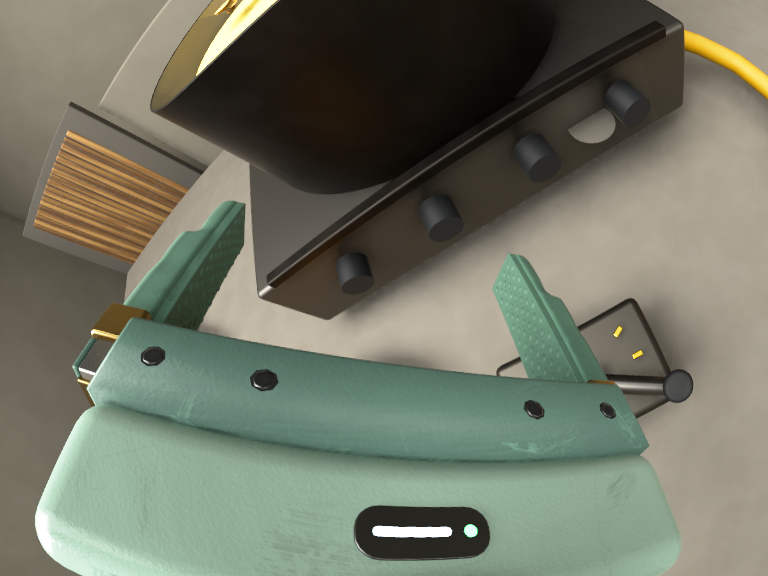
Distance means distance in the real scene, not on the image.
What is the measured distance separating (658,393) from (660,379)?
0.011m

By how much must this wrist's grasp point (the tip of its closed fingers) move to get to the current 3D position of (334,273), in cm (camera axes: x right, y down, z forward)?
(-5.4, 0.0, 26.8)

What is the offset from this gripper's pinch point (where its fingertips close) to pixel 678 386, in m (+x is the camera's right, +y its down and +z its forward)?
(0.223, 0.091, 0.058)

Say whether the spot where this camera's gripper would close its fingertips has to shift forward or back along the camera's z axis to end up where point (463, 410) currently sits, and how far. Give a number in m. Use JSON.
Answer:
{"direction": "back", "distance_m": 0.089}

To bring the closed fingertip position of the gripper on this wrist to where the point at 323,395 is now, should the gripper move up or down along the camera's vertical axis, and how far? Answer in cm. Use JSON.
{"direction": "down", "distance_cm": 3.5}

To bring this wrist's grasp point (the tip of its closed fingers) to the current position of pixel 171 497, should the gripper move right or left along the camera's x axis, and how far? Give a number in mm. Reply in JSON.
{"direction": "left", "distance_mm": 25}

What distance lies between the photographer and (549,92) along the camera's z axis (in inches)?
10.04

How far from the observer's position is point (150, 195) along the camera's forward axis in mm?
1197

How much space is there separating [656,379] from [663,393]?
1.3 centimetres

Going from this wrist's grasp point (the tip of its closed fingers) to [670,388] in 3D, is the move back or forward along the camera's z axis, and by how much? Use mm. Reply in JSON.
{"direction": "forward", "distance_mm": 61}

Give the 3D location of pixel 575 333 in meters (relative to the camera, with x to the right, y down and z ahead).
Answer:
(0.065, 0.015, 0.114)

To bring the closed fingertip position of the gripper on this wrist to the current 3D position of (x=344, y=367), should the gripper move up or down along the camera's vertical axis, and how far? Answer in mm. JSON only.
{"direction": "down", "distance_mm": 31}

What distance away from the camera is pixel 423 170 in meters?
0.306

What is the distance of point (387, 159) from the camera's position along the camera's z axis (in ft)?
1.029

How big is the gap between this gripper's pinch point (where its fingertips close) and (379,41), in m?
0.154

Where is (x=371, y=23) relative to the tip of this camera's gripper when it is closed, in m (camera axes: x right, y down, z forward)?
(-0.005, -0.150, 0.041)

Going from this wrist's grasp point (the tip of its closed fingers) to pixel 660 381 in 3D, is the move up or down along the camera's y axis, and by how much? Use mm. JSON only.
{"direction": "down", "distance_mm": 90}

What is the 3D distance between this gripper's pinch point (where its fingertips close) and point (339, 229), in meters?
0.200

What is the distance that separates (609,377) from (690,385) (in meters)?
0.070

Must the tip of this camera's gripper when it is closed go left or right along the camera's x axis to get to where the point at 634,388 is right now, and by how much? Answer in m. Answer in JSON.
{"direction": "right", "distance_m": 0.201}
